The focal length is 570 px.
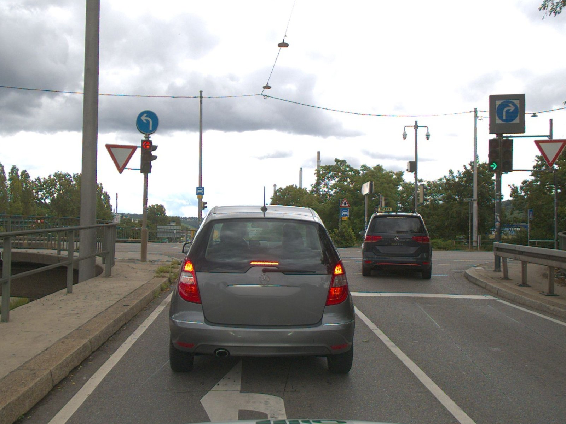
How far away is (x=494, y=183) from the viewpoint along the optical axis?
5003 centimetres

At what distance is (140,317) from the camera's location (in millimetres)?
8002

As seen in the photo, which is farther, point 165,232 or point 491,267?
point 165,232

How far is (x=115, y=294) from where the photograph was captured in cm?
911

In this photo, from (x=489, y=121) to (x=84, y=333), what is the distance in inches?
502

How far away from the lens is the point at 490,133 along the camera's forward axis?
15.5 meters

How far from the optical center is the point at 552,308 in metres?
9.47

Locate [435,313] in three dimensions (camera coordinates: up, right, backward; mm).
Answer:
(-1541, 2421, -9152)

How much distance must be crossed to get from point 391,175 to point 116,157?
4526 centimetres

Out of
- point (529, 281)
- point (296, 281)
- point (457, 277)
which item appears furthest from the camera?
point (457, 277)

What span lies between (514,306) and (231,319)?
6.72 metres

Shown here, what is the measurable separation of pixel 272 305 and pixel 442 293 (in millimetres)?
7268

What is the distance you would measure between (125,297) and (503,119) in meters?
11.4

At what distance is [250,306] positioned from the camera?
5192 millimetres

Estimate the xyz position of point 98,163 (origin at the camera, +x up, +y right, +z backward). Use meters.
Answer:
(0.94, -3.77, -11.58)

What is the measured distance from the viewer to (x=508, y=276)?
13417mm

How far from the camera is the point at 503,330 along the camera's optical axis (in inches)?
311

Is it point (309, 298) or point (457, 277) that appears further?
point (457, 277)

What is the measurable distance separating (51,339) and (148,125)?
10011 mm

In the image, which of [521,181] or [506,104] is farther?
[521,181]

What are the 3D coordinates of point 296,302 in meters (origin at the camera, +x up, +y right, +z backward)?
(-0.76, 0.11, -5.03)

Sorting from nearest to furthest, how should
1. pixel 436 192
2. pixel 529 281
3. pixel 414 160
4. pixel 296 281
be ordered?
pixel 296 281 → pixel 529 281 → pixel 414 160 → pixel 436 192

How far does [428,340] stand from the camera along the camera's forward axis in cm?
717
